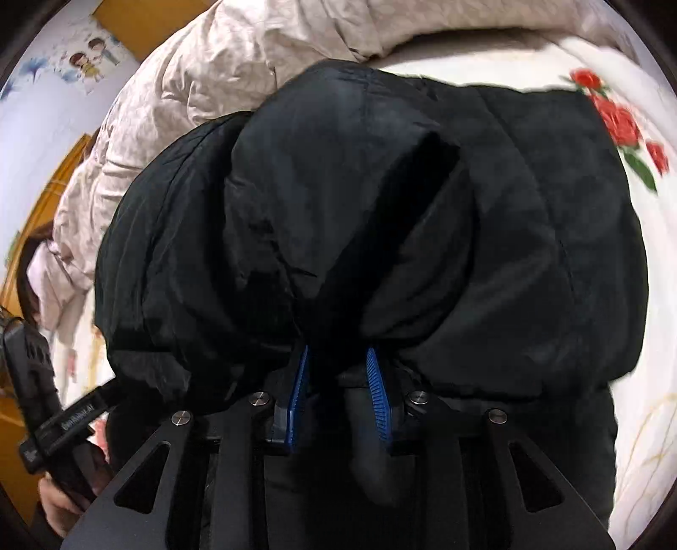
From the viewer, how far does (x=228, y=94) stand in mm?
310

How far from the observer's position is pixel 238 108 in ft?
1.132

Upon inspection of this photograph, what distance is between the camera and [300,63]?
0.280m

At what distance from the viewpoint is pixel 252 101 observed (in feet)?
1.116

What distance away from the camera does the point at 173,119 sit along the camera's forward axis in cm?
31.9

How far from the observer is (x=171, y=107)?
1.002 ft

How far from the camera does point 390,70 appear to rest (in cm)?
27.3

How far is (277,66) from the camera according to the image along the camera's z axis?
27.8cm
